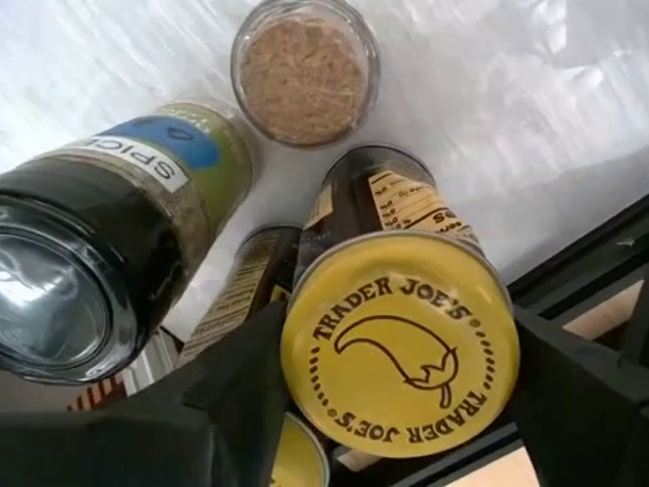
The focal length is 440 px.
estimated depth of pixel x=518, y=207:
177 mm.
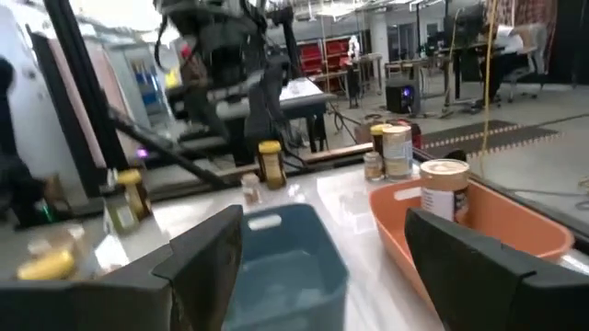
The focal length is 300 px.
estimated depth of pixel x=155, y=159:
1149 mm.
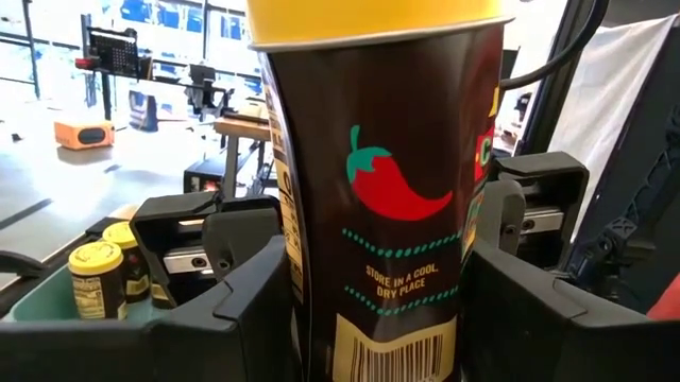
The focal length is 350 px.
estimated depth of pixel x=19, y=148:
3174 mm.
